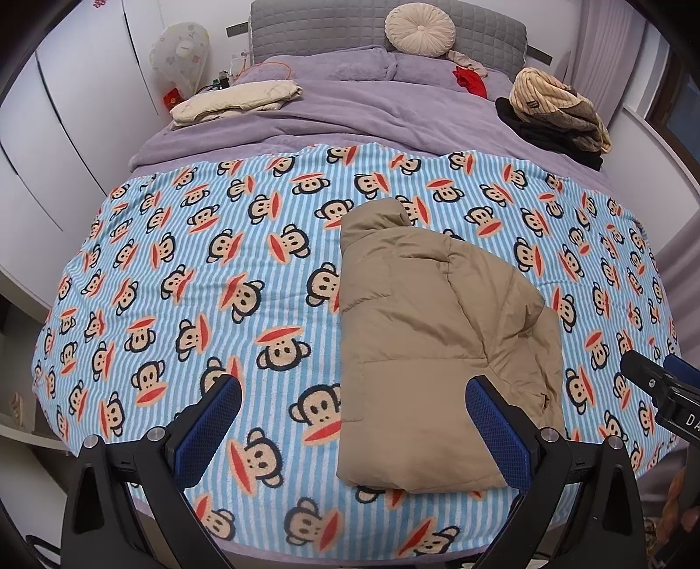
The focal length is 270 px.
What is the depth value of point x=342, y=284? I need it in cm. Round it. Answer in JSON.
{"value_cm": 34}

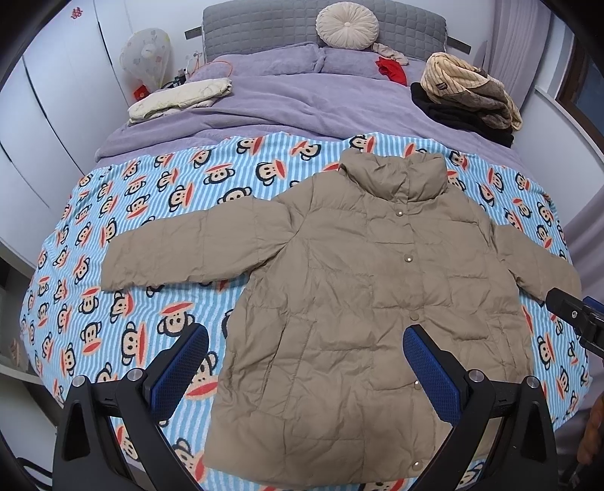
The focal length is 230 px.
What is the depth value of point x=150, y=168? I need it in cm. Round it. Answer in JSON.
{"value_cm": 55}

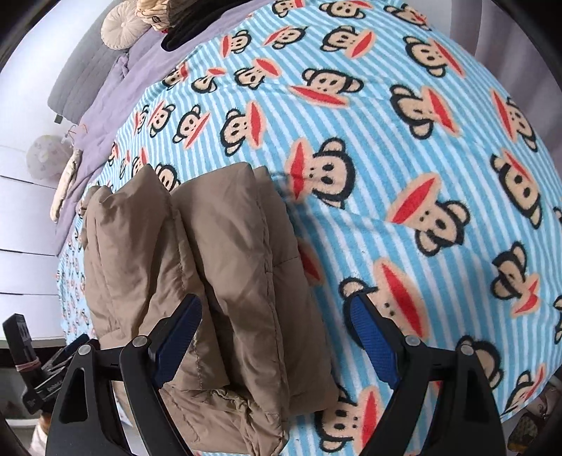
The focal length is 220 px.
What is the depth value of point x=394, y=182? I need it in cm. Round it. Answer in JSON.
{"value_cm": 17}

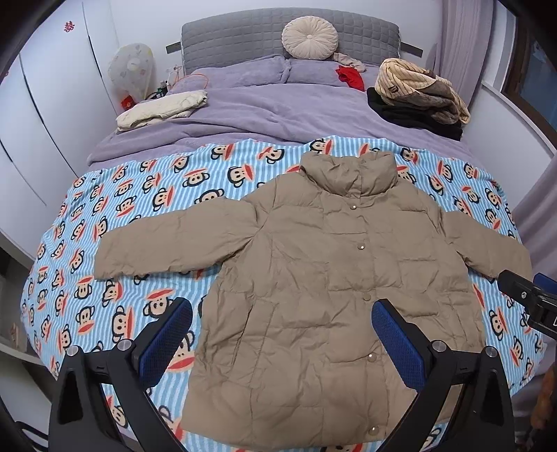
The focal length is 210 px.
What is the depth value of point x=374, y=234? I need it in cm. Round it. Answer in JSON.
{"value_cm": 41}

